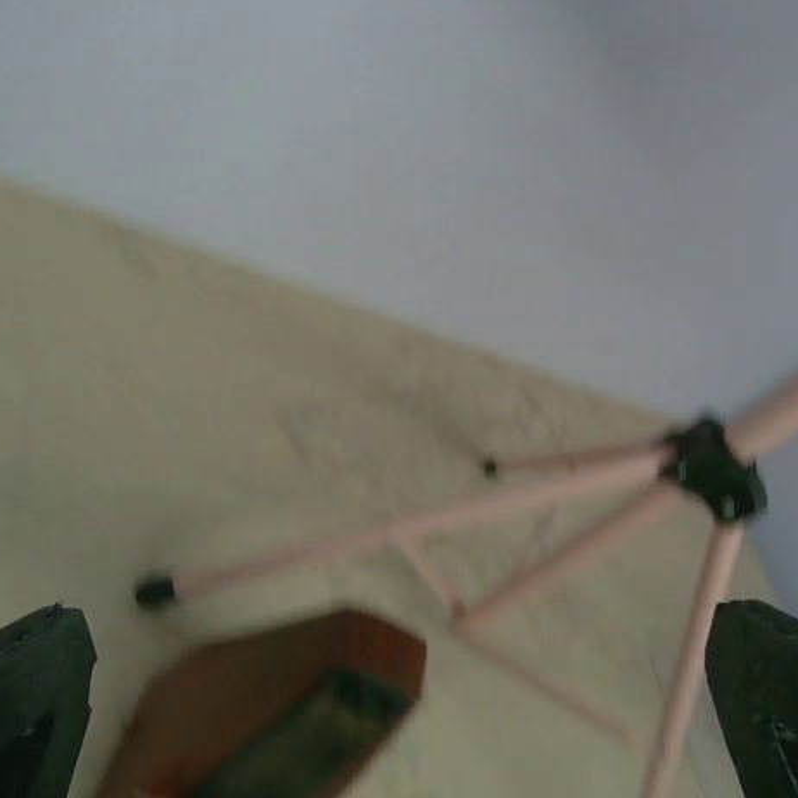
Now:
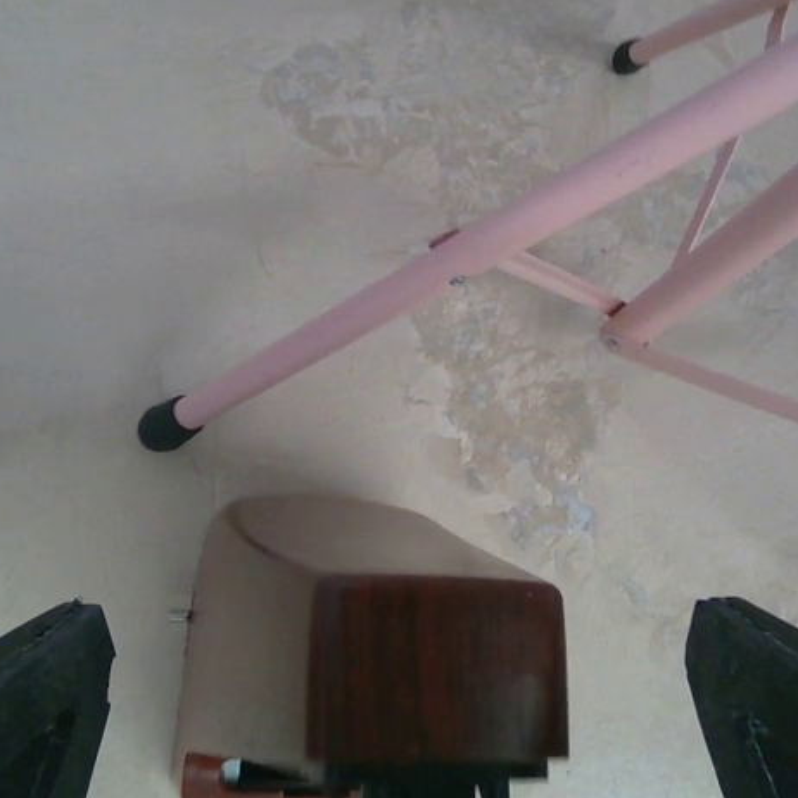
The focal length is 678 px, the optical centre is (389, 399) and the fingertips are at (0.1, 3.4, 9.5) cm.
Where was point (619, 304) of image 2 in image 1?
[461, 607]
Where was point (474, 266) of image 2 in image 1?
[376, 546]
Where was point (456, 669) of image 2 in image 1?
[388, 650]
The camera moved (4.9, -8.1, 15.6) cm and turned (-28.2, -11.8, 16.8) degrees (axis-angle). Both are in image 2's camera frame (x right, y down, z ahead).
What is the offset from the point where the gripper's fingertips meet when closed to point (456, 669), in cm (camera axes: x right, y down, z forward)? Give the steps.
Same point in image 1: (388, 650)
Lens distortion: small
Without the rotation = (388, 650) rotated by (28.2, 11.8, -16.8) degrees = (550, 280)
Shift in y = 280 − 669 = -389 px
Pixels from centre = 280 − 399 = -119 px
Depth = (focal length × move down − pixels from centre × move ahead) / shift = (678 × (-8.1) − (-119) × 15.6) / (-389) = (-5491.8 − (-1856.4)) / (-389) = -3635.4 / (-389) = 9.3 cm
Right of the camera = (x − centre x) × depth / focal length = (456 − 389) × 9.3 / 678 = 0.9 cm
Down from the camera = (y − centre y) × depth / focal length = (669 − 399) × 9.3 / 678 = 3.7 cm
From the fingertips = (right, down, depth) − fingertips = (0.9, 3.7, 9.3) − (0.1, 3.4, 9.5) = (0.8, 0.3, -0.2) cm
Between the fingers? yes
